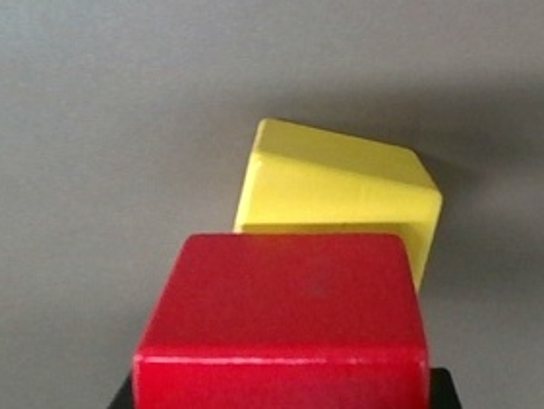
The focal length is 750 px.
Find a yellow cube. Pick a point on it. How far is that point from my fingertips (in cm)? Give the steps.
Where the fingertips would meet: pixel (290, 406), depth ≈ 16.4 cm
Yellow cube: pixel (339, 192), depth ≈ 18.1 cm
Ahead = object depth - fingertip depth = 18.1 - 16.4 = 1.7 cm
Right of the fingertips ≈ 1.1 cm
Down from the fingertips ≈ -4.5 cm
Total distance = √(ahead² + right² + down²) = √(1.7² + 1.1² + (-4.5)²) = 4.9 cm
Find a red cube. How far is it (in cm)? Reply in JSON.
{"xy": [281, 396], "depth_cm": 12.7}
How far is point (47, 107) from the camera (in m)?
0.226
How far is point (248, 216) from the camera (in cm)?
18.1
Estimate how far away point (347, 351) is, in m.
0.127
